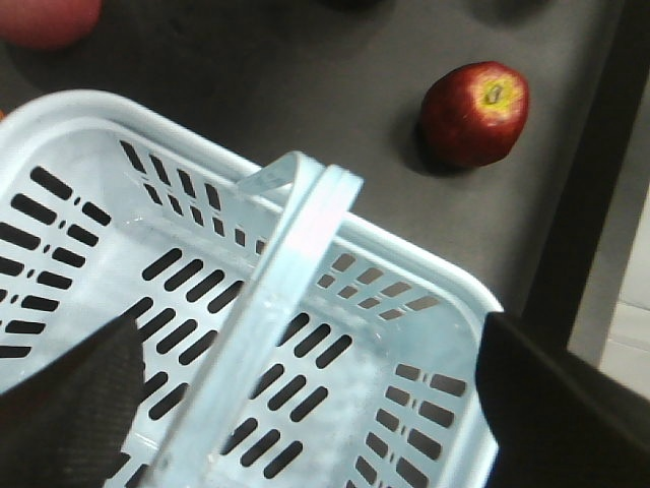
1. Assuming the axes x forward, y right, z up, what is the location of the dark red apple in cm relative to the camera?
(34.8, 11.4, 7.6)
